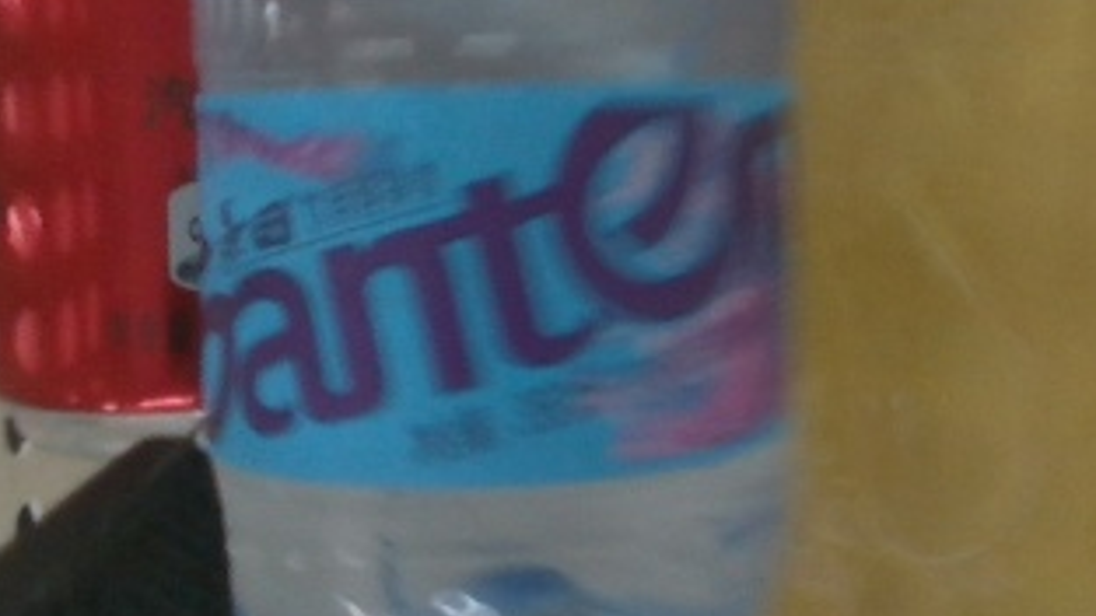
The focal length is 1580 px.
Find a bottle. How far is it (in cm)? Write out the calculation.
Location: (505, 197)
Edges: (202, 110), (783, 105)
Size in the image = sqrt((783 - 202)^2 + (110 - 105)^2) = 581 px
Real size ≈ 6.0 cm
Depth = focal length * real size / size in the image = 1580 * 6.0 / 581 = 16.3 cm
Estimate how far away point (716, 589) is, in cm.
17.0
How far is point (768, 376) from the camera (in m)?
0.17
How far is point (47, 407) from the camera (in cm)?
21.8
